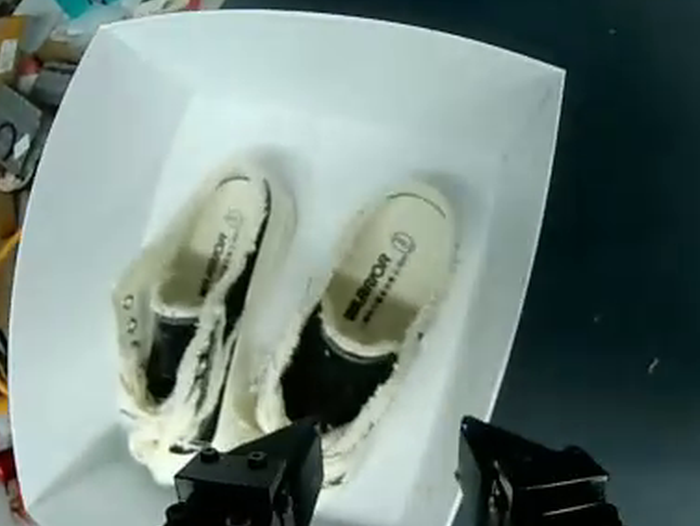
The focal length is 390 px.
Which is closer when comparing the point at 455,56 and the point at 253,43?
the point at 455,56

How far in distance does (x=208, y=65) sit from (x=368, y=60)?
134 mm

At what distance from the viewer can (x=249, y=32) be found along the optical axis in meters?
0.198

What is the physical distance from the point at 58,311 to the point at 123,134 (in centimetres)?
14.4

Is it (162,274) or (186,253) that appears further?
(186,253)

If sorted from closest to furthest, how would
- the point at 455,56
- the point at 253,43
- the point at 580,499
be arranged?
1. the point at 580,499
2. the point at 455,56
3. the point at 253,43

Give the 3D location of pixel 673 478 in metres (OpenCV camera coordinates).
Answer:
(0.305, 0.205, 0.236)

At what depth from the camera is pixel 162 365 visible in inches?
9.55

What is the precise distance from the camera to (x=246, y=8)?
1.102 feet

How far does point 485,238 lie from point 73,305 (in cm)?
32.5

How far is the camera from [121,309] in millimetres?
232

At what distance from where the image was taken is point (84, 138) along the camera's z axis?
0.736 ft

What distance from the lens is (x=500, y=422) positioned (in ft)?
0.889

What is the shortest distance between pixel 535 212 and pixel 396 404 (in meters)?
0.188

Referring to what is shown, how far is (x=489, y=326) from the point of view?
0.195 meters

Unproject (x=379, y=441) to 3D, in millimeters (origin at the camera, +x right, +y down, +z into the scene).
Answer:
(21, 138, 282)

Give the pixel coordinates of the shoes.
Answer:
(390, 285)

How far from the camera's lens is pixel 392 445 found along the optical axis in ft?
0.920
